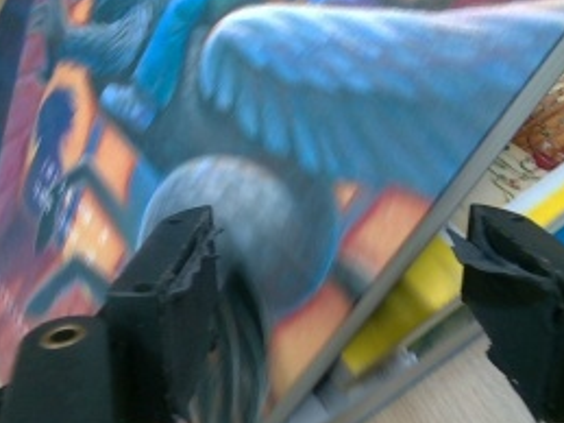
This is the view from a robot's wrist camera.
[request] i need the depth for the spot at pixel column 451, row 264
Answer in cm.
[reply] 11.6
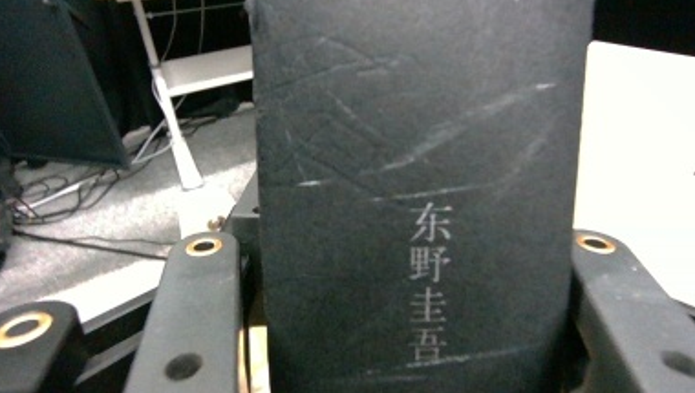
[request] i need the depth for the spot at pixel column 551, row 249
Answer in cm.
[reply] 6.5
